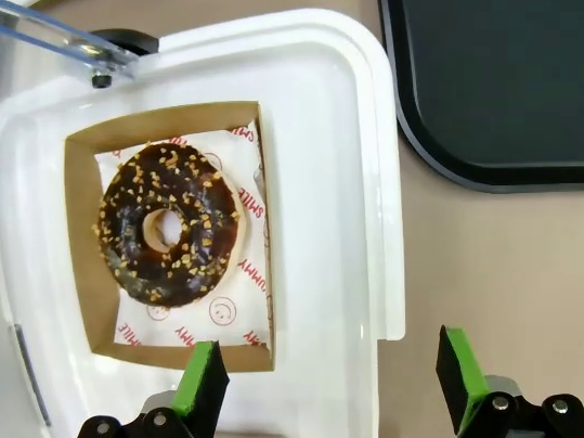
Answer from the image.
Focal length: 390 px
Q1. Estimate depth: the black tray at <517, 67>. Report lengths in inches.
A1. 7.7 inches

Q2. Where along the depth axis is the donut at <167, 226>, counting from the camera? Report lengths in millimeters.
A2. 242 millimeters

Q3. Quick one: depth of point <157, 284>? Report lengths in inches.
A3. 8.1 inches

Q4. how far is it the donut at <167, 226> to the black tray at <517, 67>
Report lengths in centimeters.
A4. 23.7 centimeters

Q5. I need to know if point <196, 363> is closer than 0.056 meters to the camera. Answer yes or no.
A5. no

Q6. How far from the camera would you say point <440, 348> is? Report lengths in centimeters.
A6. 13.8 centimeters

